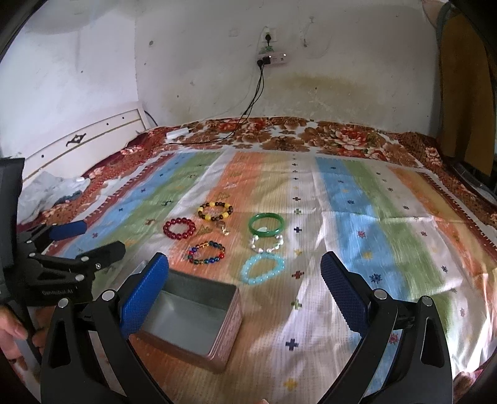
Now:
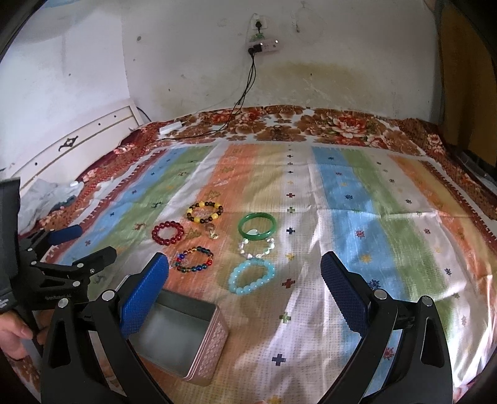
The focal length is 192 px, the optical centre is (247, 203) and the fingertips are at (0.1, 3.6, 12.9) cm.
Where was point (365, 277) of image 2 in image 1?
[365, 275]
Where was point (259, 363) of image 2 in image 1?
[273, 348]
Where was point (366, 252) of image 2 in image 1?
[368, 249]
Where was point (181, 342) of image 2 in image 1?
[195, 330]
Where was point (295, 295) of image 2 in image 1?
[304, 284]
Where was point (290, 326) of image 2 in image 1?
[301, 312]
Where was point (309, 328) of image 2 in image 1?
[318, 315]
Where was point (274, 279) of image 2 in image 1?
[284, 271]
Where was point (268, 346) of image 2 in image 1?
[282, 330]
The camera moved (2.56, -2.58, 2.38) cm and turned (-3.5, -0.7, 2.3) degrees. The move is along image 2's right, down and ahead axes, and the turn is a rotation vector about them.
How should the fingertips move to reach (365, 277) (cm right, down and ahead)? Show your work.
In image 1: (365, 275)
Lens distortion: too large to triangulate
Depth by eye ≈ 24.5 cm
Right of the camera ≈ 18.7 cm
Down from the camera ≈ 11.8 cm
Offset = (right, down, depth) - fingertips = (18.7, 11.8, 24.5) - (0.1, 3.6, 12.9) = (18.6, 8.2, 11.6) cm
Between the fingers? no
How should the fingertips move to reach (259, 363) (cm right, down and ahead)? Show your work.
In image 1: (273, 348)
Lens distortion: too large to triangulate
Depth by eye ≈ 16.2 cm
Right of the camera ≈ 1.3 cm
Down from the camera ≈ 18.4 cm
Offset = (right, down, depth) - fingertips = (1.3, 18.4, 16.2) - (0.1, 3.6, 12.9) = (1.2, 14.8, 3.3) cm
Between the fingers? no
